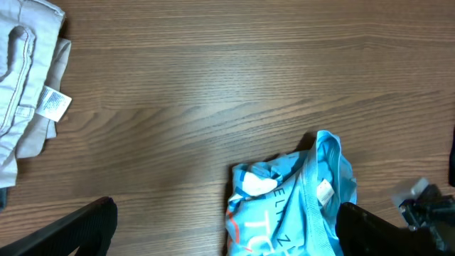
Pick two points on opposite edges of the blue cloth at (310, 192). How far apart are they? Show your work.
True span ~ 18.1 cm
Edge pixels: (234, 192), (356, 193)
Span in the image = sqrt((356 - 234)**2 + (193 - 192)**2) = 122 px
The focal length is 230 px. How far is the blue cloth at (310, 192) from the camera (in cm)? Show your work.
Distance from the camera = focal length * true span / span in the image = 230 * 18.1 / 122 = 34.1 cm
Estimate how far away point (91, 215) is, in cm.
7.9
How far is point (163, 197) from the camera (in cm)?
35.2
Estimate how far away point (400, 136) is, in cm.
42.4
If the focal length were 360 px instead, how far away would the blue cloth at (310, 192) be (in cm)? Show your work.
Distance from the camera = focal length * true span / span in the image = 360 * 18.1 / 122 = 53.4 cm
